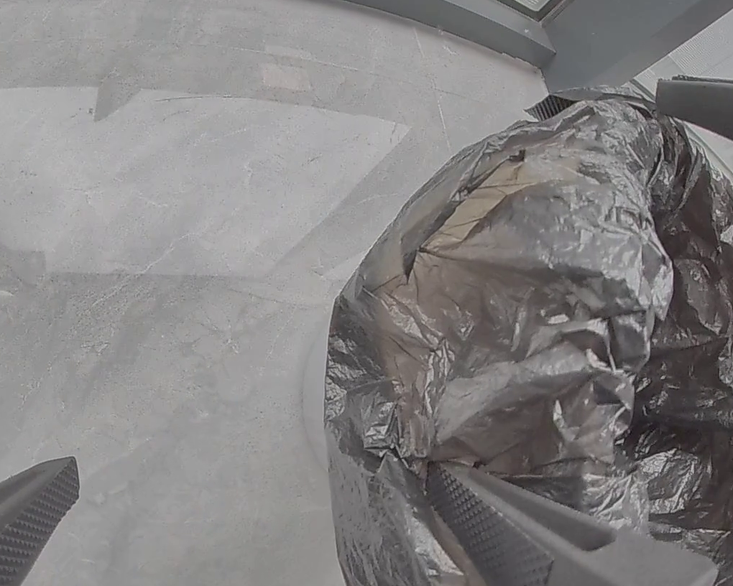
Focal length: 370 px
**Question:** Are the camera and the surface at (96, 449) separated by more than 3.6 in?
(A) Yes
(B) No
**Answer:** (A) Yes

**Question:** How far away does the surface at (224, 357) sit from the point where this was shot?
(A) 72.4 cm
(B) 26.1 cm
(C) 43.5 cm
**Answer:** (B) 26.1 cm

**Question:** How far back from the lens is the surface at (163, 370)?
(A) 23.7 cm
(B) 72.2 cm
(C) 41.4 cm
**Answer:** (A) 23.7 cm

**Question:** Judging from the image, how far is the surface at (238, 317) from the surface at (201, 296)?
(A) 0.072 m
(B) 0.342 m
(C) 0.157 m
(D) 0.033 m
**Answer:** (D) 0.033 m

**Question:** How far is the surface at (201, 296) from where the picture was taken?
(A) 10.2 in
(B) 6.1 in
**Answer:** (A) 10.2 in

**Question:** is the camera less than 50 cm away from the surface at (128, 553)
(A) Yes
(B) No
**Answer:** (A) Yes

